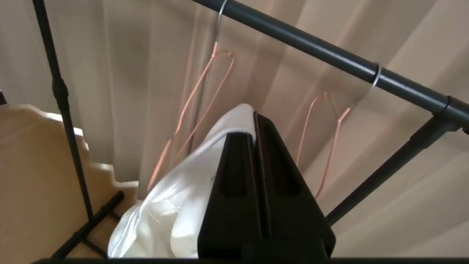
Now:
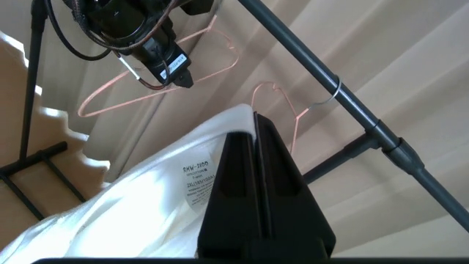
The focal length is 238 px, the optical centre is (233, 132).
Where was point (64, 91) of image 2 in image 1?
[105, 146]
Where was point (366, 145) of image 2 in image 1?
[441, 130]
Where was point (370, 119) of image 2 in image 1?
[436, 100]
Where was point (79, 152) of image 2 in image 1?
[135, 197]
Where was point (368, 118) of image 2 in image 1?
[432, 99]
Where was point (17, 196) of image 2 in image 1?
[98, 253]
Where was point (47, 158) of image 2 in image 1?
[111, 211]
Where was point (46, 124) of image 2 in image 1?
[100, 180]
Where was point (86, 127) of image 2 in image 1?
[132, 173]
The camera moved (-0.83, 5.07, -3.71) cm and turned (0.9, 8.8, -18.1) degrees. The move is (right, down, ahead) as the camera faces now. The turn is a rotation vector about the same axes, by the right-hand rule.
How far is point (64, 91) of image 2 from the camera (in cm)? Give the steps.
Same point in image 1: (105, 146)
Lens distortion: small
Corrected for the turn = (105, 146) rotated by (-0.9, -8.8, 18.1) degrees = (55, 101)
Disparity in y = 101 − 91 = 10 px
Pixels from centre = 101 − 132 = -31 px
Depth = (focal length × move down − pixels from centre × move ahead) ÷ disparity = (238 × 5.07 − (-31) × (-3.71)) ÷ 10 = (1206.66 − 115.01) ÷ 10 = 1091.65 ÷ 10 = 109.2 cm
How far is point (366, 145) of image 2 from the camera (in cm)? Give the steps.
Same point in image 1: (441, 130)
Lens distortion: small
Corrected for the turn = (441, 130) rotated by (-0.9, -8.8, 18.1) degrees = (376, 186)
Disparity in y = 186 − 145 = 41 px
Pixels from centre = 186 − 132 = 54 px
Depth = (focal length × move down − pixels from centre × move ahead) ÷ disparity = (238 × 5.07 − 54 × (-3.71)) ÷ 41 = (1206.66 − (-200.34)) ÷ 41 = 1407 ÷ 41 = 34.3 cm
